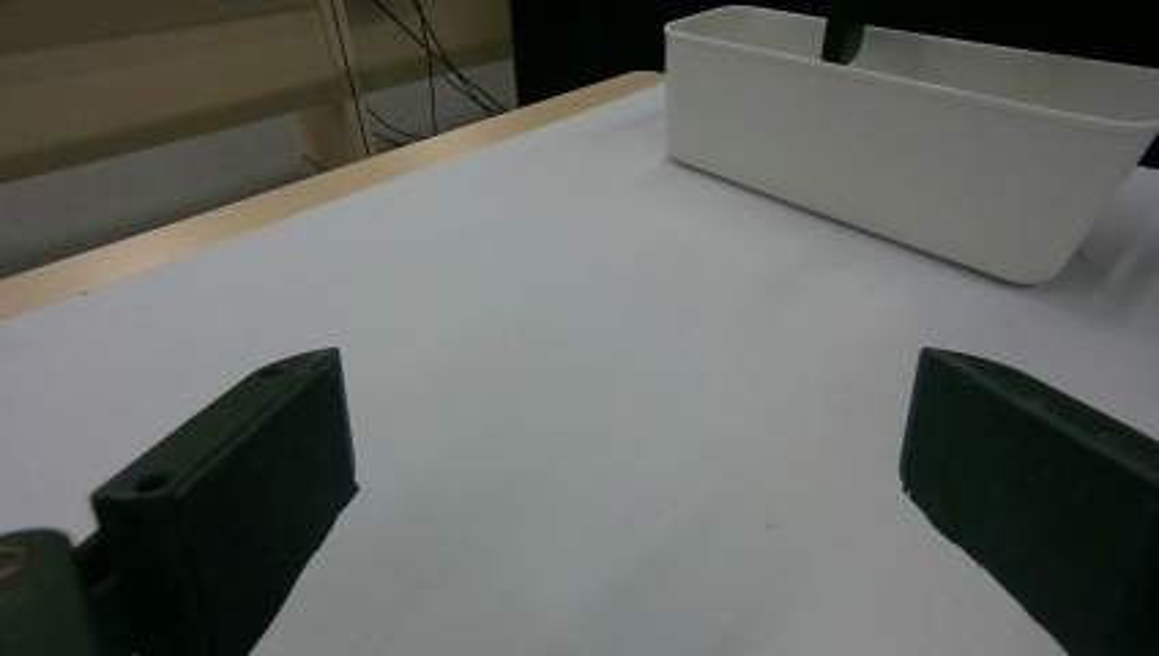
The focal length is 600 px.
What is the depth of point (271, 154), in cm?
213.2
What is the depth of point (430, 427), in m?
0.258
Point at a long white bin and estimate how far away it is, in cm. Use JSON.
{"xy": [963, 146], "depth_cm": 30.8}
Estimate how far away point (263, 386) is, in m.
0.076
